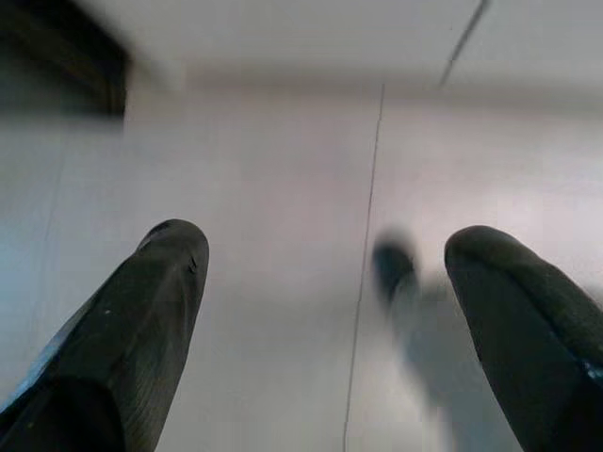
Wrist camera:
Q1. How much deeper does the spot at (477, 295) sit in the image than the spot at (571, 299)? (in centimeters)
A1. around 2.3 cm

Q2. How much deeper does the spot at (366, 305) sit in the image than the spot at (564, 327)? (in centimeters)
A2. around 54.5 cm

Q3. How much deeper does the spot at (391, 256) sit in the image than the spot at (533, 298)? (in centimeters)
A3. around 53.5 cm

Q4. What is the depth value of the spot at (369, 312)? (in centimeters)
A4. around 60.6 cm

